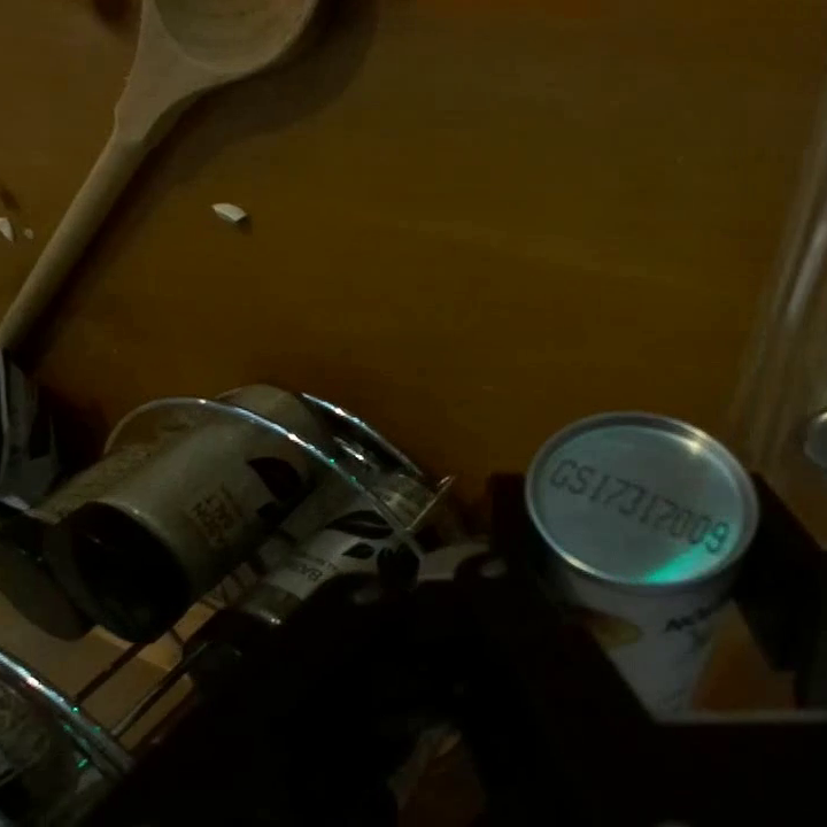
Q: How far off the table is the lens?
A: The camera is at 207 mm.
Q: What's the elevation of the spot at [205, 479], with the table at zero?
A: Its height is 69 mm.
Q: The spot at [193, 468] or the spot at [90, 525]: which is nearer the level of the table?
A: The spot at [193, 468] is lower.
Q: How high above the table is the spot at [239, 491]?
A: Its height is 62 mm.
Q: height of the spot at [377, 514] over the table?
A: It's 42 mm up.
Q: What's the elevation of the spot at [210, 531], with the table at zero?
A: Its height is 78 mm.
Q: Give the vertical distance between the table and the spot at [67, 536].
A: Its height is 102 mm.
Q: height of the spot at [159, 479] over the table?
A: It's 77 mm up.
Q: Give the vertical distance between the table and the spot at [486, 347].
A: Its height is 0 mm.
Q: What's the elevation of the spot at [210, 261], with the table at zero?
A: It's 0 mm up.
